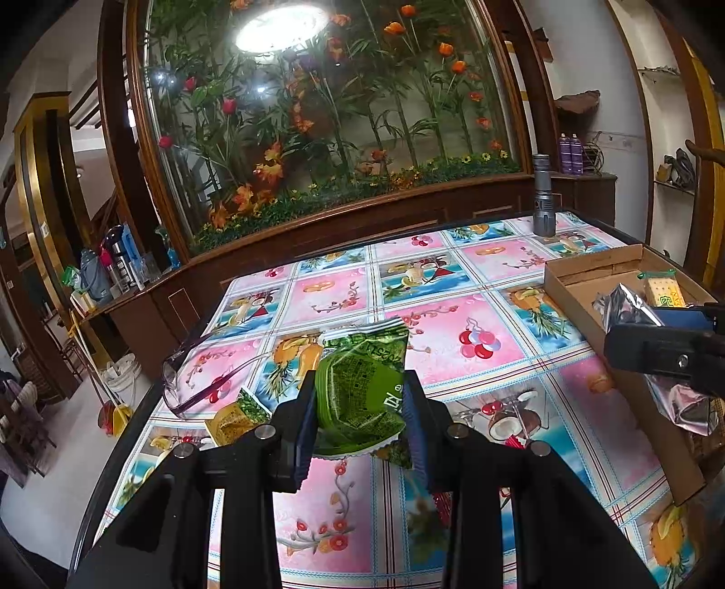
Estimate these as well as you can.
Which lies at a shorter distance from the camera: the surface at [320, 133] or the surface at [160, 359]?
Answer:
surface at [320, 133]
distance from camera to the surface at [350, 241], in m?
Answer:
1.24
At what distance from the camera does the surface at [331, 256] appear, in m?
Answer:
0.54
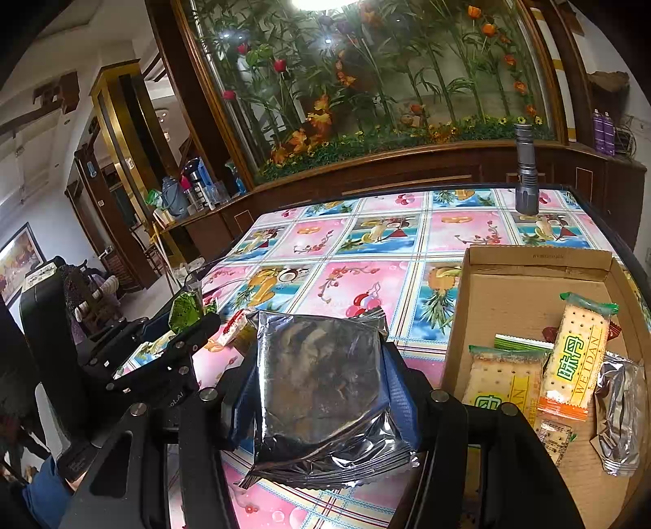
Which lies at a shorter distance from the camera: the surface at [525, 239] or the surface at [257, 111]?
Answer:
surface at [525, 239]
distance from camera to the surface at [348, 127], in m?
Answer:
1.11
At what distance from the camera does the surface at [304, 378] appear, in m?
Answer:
0.10
